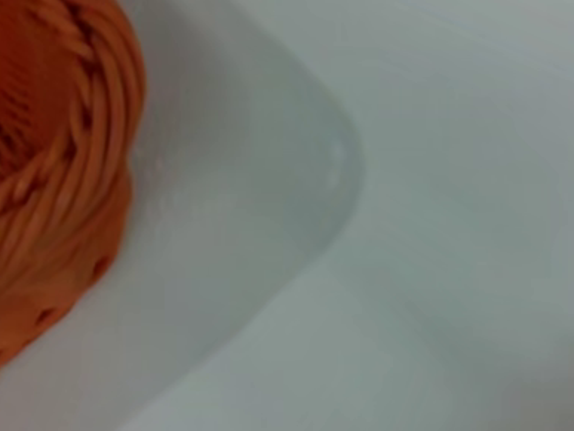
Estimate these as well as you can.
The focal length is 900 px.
- need distance the worktop seen at (462, 168) to pixel (270, 279)
Report lengths in cm. Number only.
= 6.4
- What's the range from the camera to the worktop seen at (462, 168) (cm)? Number only.
= 25.9
- Estimate the distance between the camera and pixel (565, 22). Report lengths in cm. Number only.
= 26.9
